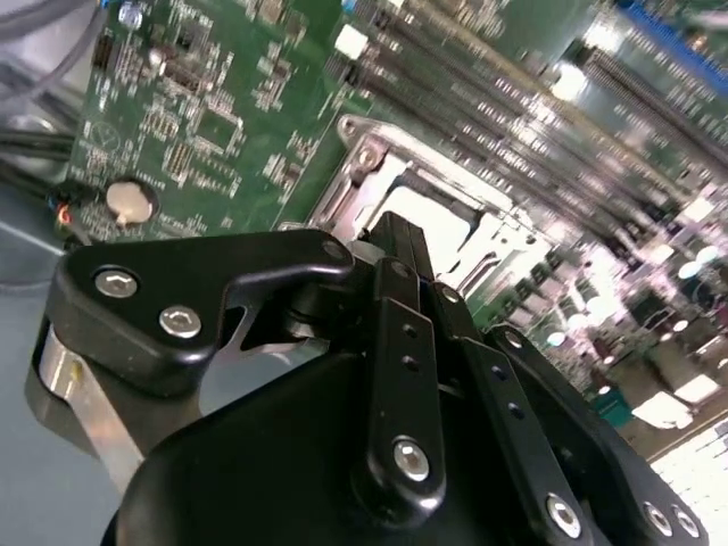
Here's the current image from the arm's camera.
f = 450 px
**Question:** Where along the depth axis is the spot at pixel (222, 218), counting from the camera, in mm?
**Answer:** Approximately 205 millimetres.

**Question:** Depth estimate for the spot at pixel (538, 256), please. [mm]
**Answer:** 206 millimetres.

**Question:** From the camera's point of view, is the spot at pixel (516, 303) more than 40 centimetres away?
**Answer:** No

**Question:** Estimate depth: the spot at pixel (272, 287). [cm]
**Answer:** The camera is 9.7 centimetres from the spot at pixel (272, 287).

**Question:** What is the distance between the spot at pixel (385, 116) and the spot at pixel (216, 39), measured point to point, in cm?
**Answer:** Close to 6.9 centimetres.

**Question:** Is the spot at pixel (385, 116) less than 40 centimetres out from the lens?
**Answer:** Yes

